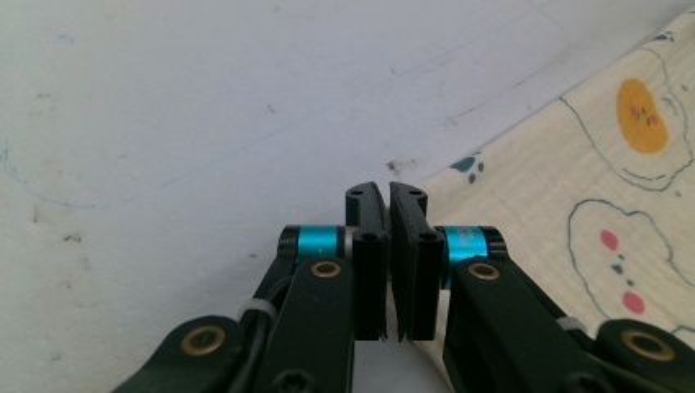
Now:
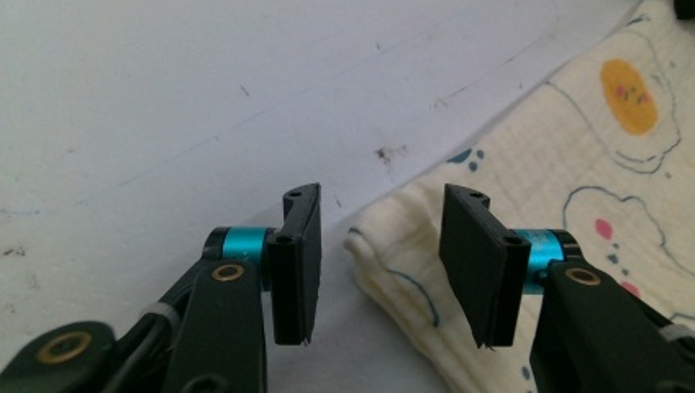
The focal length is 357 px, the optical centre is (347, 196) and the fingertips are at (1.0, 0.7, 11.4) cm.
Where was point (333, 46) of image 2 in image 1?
[352, 71]
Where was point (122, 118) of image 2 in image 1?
[165, 131]
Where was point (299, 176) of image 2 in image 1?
[315, 183]
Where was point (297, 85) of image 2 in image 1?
[318, 105]
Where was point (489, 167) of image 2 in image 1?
[488, 179]
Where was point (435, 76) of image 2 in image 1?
[445, 97]
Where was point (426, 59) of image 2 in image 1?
[438, 83]
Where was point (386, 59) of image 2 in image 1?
[399, 83]
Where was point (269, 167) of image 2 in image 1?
[289, 175]
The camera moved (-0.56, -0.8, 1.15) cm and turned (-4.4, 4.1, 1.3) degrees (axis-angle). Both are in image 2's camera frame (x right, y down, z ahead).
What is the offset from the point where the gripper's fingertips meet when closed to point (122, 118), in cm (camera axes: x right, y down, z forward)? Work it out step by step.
Match in image 1: (165, 131)
Lens distortion: small
With the camera's turn undone = (165, 131) rotated by (4.4, -4.1, -1.3) degrees = (126, 104)
Disparity in y = 104 - 118 = -14 px
Pixels from centre = 104 - 196 = -92 px
Depth = (focal length · move down - pixels from centre · move ahead) / disparity = (357 · (-0.8) - (-92) · 1.15) / (-14) = (-285.6 - (-105.8)) / (-14) = -179.8 / (-14) = 12.8 cm
Right of the camera = (x - centre x) · depth / focal length = (122 - 347) · 12.8 / 357 = -8.1 cm
Down from the camera = (y - centre y) · depth / focal length = (118 - 196) · 12.8 / 357 = -2.8 cm
Offset = (right, down, depth) - fingertips = (-8.1, -2.8, 12.8) - (1.0, 0.7, 11.4) = (-9.1, -3.5, 1.4) cm
Between the fingers? no
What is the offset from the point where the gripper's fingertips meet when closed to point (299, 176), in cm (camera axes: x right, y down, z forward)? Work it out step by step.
Match in image 1: (315, 183)
Lens distortion: small
With the camera's turn undone = (315, 183) rotated by (4.4, -4.1, -1.3) degrees = (288, 156)
Disparity in y = 156 - 176 = -20 px
Pixels from centre = 156 - 196 = -40 px
Depth = (focal length · move down - pixels from centre · move ahead) / disparity = (357 · (-0.8) - (-40) · 1.15) / (-20) = (-285.6 - (-46)) / (-20) = -239.6 / (-20) = 12.0 cm
Right of the camera = (x - centre x) · depth / focal length = (299 - 347) · 12.0 / 357 = -1.6 cm
Down from the camera = (y - centre y) · depth / focal length = (176 - 196) · 12.0 / 357 = -0.7 cm
Offset = (right, down, depth) - fingertips = (-1.6, -0.7, 12.0) - (1.0, 0.7, 11.4) = (-2.6, -1.4, 0.6) cm
Between the fingers? maybe
